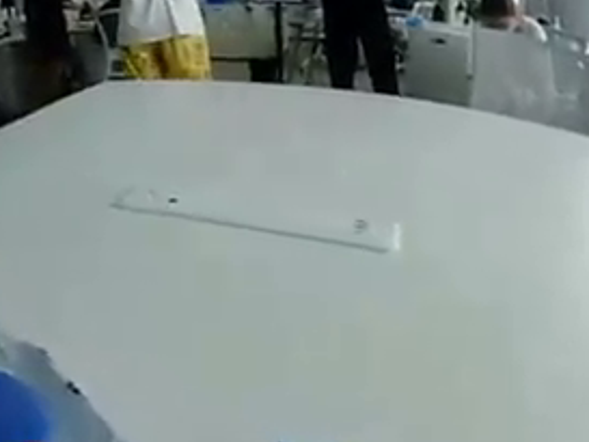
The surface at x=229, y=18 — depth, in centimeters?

412.2

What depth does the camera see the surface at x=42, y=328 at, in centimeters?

29.5

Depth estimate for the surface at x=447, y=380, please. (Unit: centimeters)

28.0

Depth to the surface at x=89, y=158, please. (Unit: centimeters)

59.4

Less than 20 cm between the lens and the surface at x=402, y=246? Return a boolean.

False

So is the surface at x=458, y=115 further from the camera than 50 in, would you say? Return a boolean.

False

